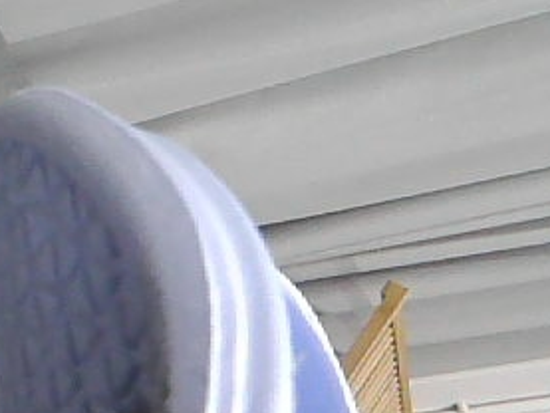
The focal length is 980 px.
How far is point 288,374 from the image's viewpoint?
0.106 metres

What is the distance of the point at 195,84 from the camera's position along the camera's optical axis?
765 millimetres

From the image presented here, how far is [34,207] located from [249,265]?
5.1cm

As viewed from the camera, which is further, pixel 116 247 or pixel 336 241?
pixel 336 241

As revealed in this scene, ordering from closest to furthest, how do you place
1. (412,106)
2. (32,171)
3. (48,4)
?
1. (32,171)
2. (48,4)
3. (412,106)

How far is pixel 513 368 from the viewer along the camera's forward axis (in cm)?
130.9

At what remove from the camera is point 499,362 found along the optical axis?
1.296 meters

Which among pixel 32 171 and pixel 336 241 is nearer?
pixel 32 171

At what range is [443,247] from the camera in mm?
1052

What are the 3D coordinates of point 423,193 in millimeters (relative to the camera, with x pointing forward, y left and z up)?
(958, -143, 12)

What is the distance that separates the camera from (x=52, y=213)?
5.62 inches

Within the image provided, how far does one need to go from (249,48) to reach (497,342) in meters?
0.651

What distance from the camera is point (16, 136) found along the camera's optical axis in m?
0.152

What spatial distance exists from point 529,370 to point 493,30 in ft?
2.159

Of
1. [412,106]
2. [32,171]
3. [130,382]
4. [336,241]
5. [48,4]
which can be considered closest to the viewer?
[130,382]

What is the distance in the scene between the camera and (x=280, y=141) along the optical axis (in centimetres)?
87.0

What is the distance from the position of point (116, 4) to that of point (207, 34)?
0.088 m

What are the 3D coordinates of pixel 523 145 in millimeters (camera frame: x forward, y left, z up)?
(903, -221, 54)

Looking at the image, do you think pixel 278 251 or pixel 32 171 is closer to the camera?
pixel 32 171

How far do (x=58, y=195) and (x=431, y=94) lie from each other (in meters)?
0.721

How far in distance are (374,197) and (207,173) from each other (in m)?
0.828

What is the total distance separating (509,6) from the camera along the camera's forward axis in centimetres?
74.6

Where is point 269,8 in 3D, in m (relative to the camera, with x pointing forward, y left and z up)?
(0.736, 0.005, 0.148)
